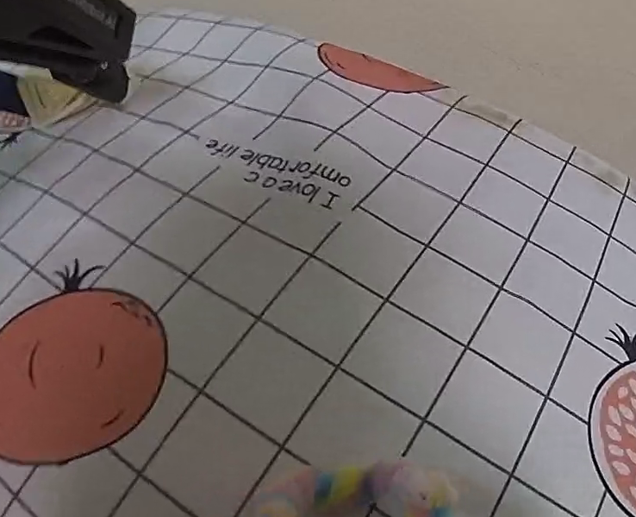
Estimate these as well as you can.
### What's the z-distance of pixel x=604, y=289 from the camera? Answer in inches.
7.0 inches

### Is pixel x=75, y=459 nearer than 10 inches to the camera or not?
yep

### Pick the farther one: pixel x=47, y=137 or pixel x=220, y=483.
pixel x=47, y=137

